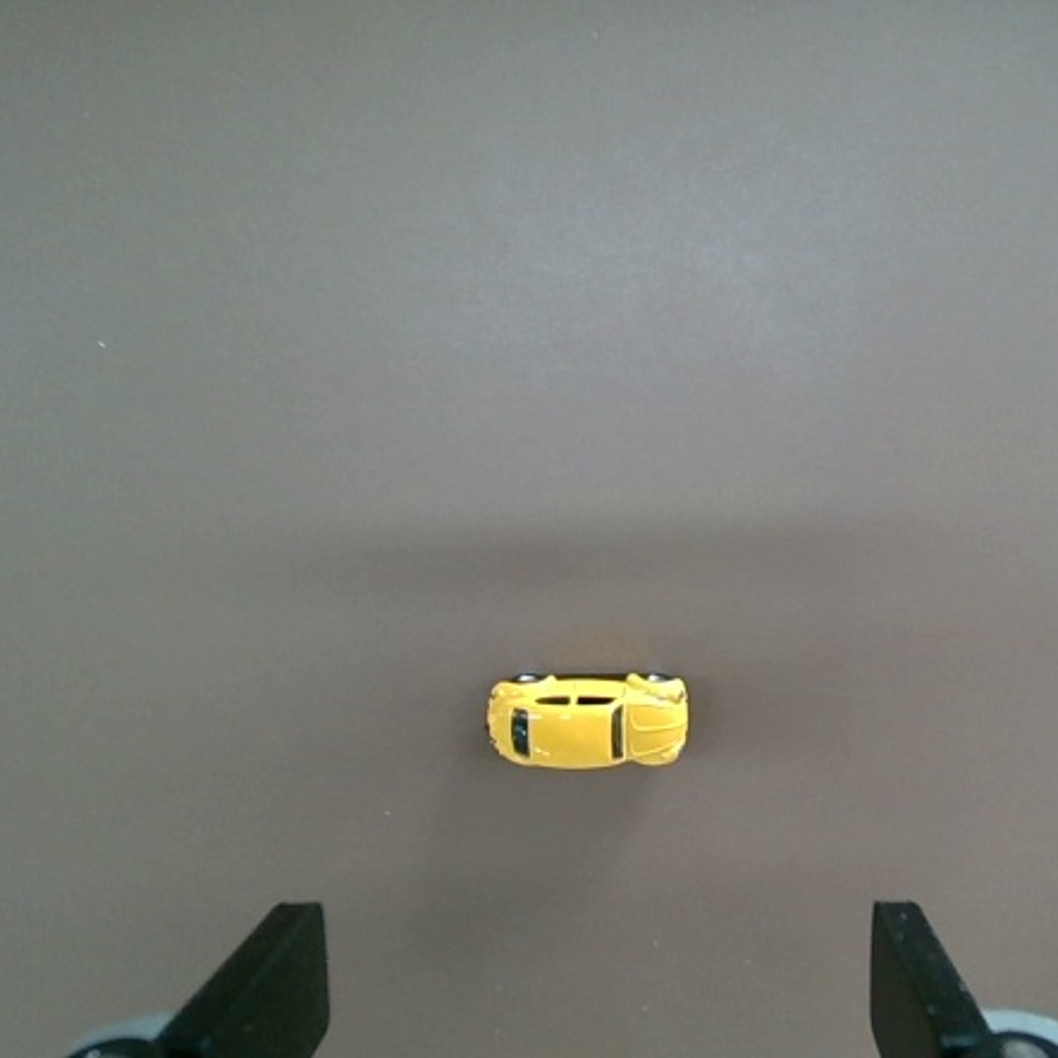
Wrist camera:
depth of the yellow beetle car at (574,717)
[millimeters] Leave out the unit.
469

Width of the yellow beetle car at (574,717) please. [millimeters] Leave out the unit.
49

